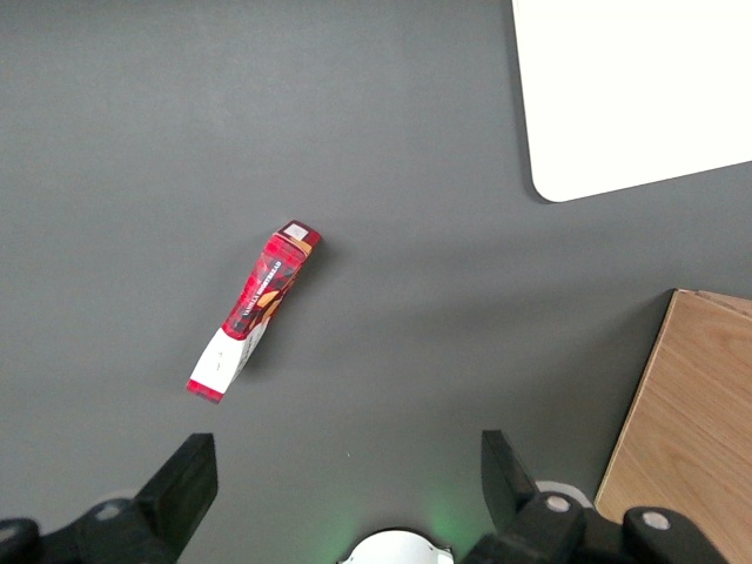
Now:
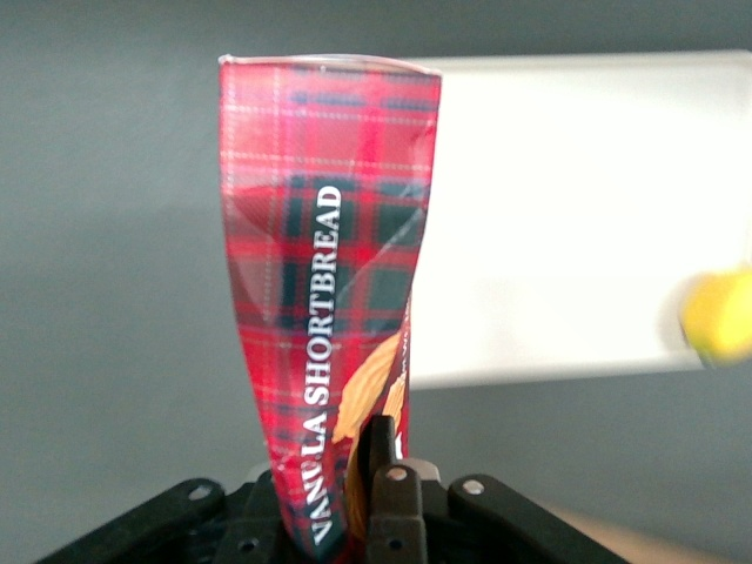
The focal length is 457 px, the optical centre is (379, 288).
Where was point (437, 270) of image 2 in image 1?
[602, 102]
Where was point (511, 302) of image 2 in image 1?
[659, 118]
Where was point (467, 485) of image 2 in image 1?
on the gripper
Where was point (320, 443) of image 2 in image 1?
moved
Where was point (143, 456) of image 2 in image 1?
[402, 275]
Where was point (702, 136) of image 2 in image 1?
out of view
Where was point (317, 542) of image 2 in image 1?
moved
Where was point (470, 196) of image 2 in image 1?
[624, 39]
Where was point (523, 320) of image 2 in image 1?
[668, 131]
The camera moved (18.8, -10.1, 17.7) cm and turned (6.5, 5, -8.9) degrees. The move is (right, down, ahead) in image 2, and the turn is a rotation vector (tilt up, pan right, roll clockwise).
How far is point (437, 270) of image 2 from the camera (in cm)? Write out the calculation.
In image 1: (602, 102)
Lens distortion: small
Without the rotation = (602, 102) rotated by (-6.5, -5, 8.9) degrees = (568, 196)
Shift in x = 568 - 437 = 131 px
Pixels from centre = 568 - 379 = 189 px
Depth = (focal length * move right - pixels from centre * move ahead) / shift = (457 * 18.8 - 189 * 17.7) / 131 = (8591.6 - 3345.3) / 131 = 5246.3 / 131 = 40.0 cm
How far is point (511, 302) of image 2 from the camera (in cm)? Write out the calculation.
In image 1: (659, 118)
Lens distortion: small
Without the rotation = (659, 118) rotated by (-6.5, -5, 8.9) degrees = (617, 220)
Shift in x = 617 - 511 = 106 px
Pixels from centre = 617 - 379 = 238 px
Depth = (focal length * move right - pixels from centre * move ahead) / shift = (457 * 18.8 - 238 * 17.7) / 106 = (8591.6 - 4212.6) / 106 = 4379 / 106 = 41.3 cm
